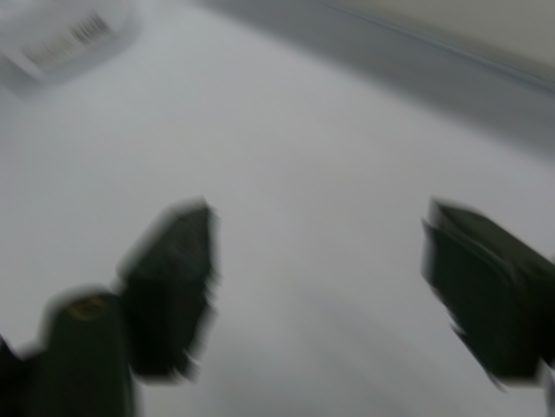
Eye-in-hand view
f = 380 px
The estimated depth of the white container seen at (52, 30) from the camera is 11 inches.
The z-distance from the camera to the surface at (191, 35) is 12 inches.
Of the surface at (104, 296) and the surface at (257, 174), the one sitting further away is the surface at (257, 174).
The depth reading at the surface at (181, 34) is 12 inches.
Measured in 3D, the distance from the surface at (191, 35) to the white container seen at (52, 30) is 4 inches.
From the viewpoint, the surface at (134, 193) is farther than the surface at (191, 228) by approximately 7 inches.
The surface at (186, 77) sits 11 inches from the camera.
